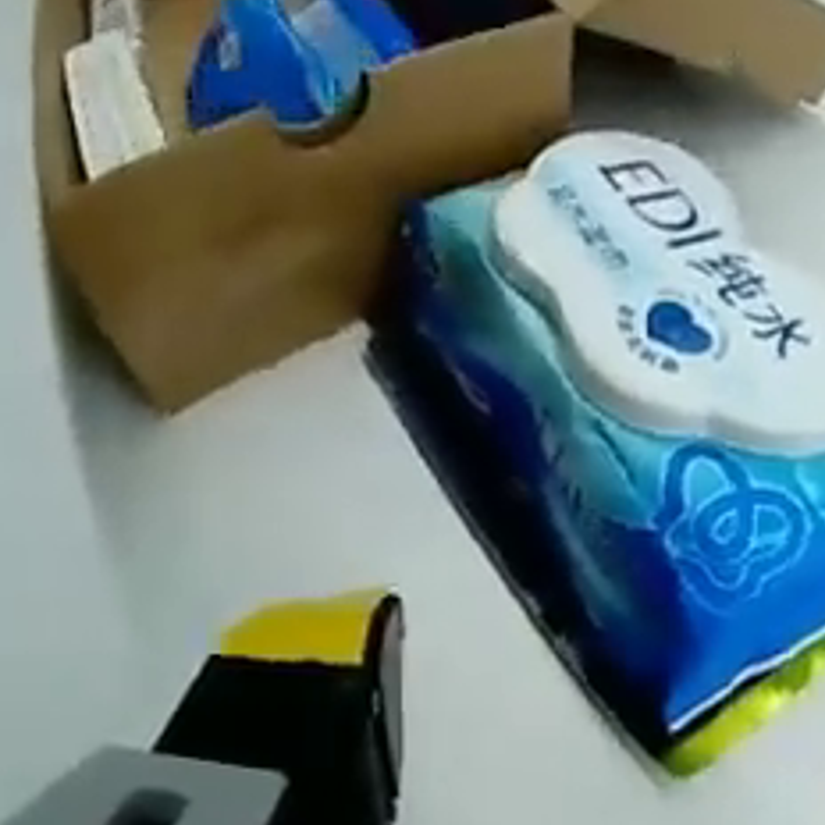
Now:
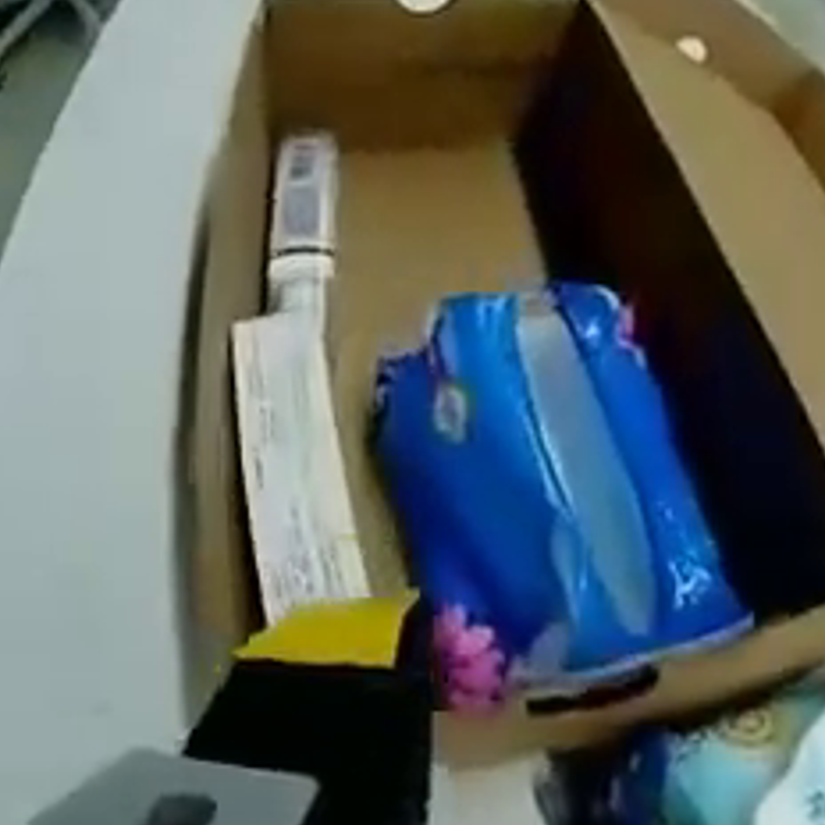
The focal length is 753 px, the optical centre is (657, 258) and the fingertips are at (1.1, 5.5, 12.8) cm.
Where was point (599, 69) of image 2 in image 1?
out of view
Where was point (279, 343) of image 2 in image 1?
[96, 50]
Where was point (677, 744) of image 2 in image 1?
[435, 200]
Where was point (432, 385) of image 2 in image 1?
[216, 46]
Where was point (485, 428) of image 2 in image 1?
[253, 44]
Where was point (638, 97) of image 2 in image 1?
out of view
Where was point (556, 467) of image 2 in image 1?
[303, 36]
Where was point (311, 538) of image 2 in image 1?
[125, 137]
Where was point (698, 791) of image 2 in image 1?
[453, 214]
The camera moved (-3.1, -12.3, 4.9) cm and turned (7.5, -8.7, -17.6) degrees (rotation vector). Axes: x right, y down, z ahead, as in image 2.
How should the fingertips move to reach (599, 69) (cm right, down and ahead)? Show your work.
In image 1: out of view, so can't triangulate
Depth ≈ 32.0 cm
Right of the camera ≈ -2.5 cm
Down from the camera ≈ -8.2 cm
Offset = (right, down, depth) - fingertips = (-2.5, -8.2, 32.0) - (1.1, 5.5, 12.8) = (-3.6, -13.7, 19.2) cm
Between the fingers? no
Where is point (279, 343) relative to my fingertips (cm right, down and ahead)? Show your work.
In image 1: (96, 50)
Lens distortion: too large to triangulate
Depth ≈ 19.6 cm
Right of the camera ≈ -10.9 cm
Down from the camera ≈ 2.4 cm
Offset = (right, down, depth) - fingertips = (-10.9, 2.4, 19.6) - (1.1, 5.5, 12.8) = (-12.0, -3.1, 6.8) cm
Between the fingers? no
